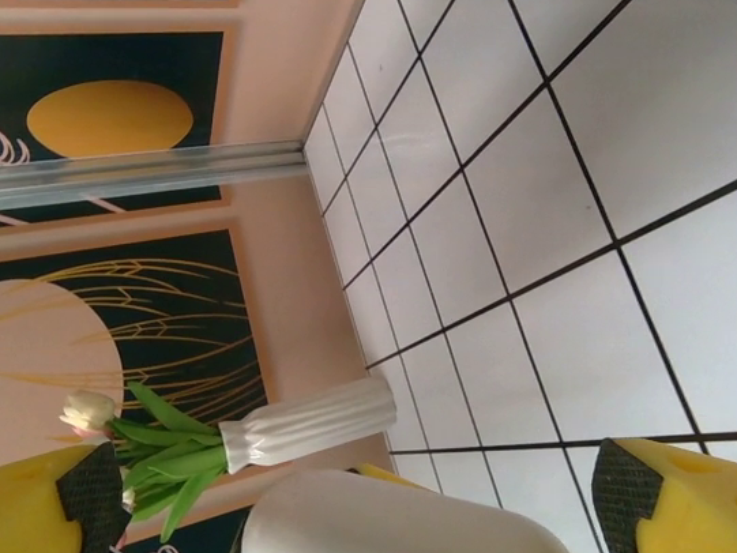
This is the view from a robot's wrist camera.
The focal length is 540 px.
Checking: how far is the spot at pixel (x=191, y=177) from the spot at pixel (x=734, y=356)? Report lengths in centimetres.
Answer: About 64.6 cm.
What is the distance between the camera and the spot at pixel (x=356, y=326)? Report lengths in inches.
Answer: About 25.6 in.
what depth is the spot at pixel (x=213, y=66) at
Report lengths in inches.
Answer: About 22.4 in.
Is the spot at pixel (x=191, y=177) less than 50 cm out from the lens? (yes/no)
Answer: No.
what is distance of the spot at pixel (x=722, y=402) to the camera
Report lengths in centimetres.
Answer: About 24.7 cm.
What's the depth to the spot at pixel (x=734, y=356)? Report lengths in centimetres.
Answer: About 23.9 cm.
